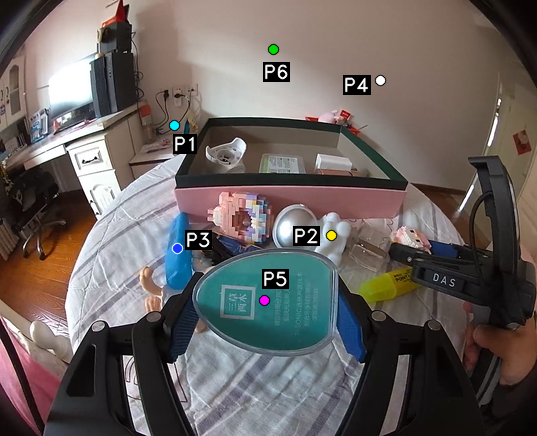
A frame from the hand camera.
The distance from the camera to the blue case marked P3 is 15.1 centimeters.
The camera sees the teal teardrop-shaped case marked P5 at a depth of 8.8 centimeters.
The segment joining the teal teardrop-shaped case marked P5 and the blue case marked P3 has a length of 9.4 centimeters.
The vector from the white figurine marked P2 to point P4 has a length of 164.6 centimeters.
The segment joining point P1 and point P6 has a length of 81.8 centimeters.
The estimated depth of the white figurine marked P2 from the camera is 16.4 centimeters.
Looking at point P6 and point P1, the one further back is point P1.
